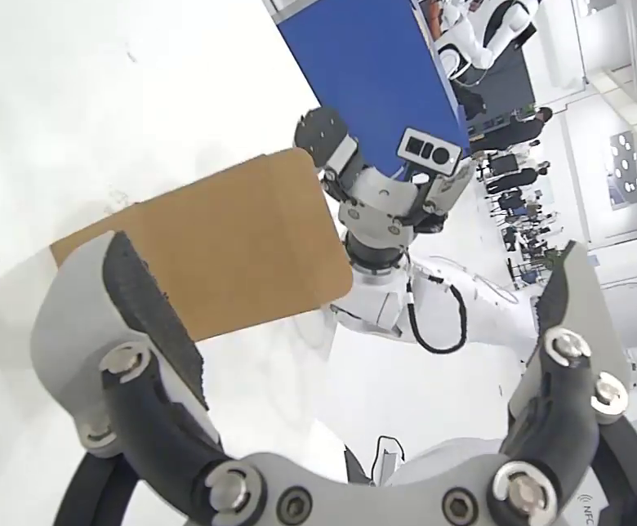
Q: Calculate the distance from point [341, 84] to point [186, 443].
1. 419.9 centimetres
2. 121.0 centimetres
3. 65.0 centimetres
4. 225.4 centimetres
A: 2. 121.0 centimetres
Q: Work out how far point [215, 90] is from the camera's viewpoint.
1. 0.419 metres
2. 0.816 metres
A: 1. 0.419 metres
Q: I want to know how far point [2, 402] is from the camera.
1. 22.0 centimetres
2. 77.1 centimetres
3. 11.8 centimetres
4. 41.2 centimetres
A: 1. 22.0 centimetres
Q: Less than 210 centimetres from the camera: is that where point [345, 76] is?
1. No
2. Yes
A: 2. Yes
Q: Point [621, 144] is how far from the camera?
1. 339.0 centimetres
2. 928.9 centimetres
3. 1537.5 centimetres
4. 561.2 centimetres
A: 4. 561.2 centimetres
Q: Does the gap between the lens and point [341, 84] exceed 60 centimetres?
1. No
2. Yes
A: 2. Yes
